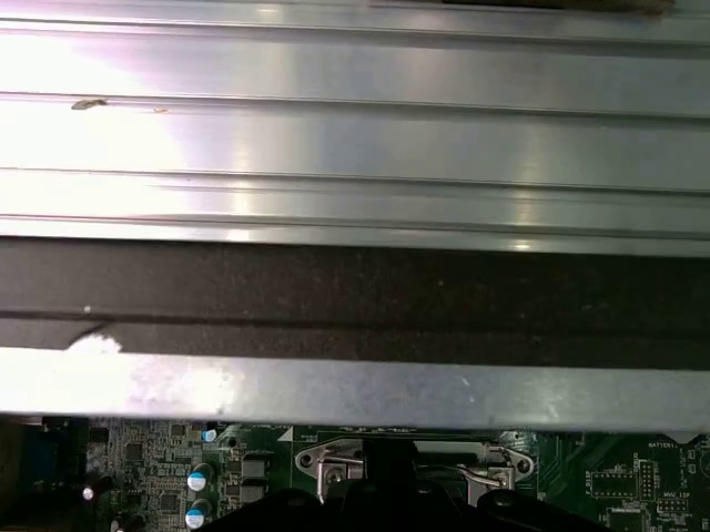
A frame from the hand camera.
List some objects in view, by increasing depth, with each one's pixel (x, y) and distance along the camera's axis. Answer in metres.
green circuit board: [655, 482]; 0.190 m
silver aluminum rail: [393, 123]; 0.229 m

